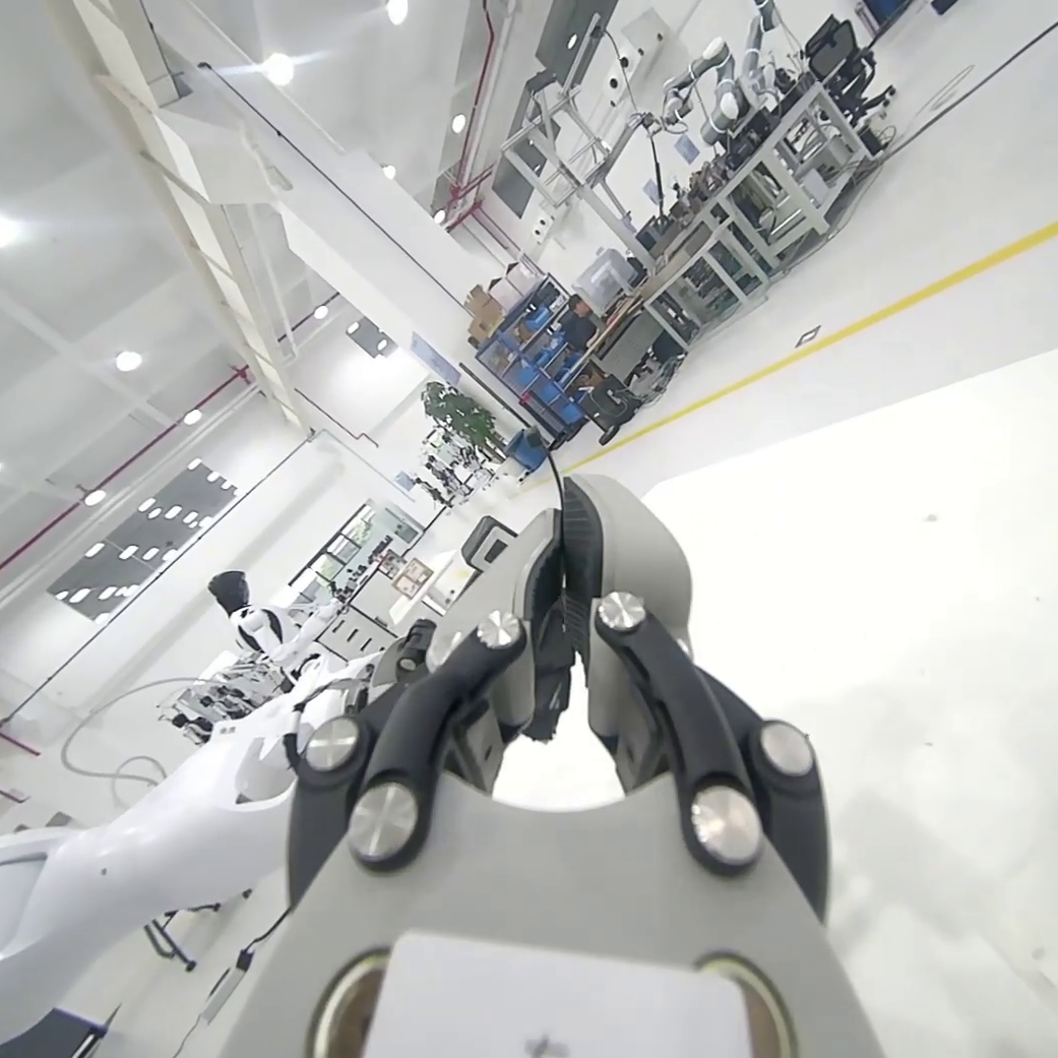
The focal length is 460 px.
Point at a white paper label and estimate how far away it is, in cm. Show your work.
Pixel: (457, 1004)
Edge pixels: (379, 1002), (743, 1002)
Size in the image = 743 - 379 = 364 px
Physical size: about 3.5 cm
Distance from the camera = focal length * physical size / size in the image = 460 * 3.5 / 364 = 4.4 cm
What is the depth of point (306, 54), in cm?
425.2
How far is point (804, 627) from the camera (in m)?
0.390
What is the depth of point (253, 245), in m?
4.971
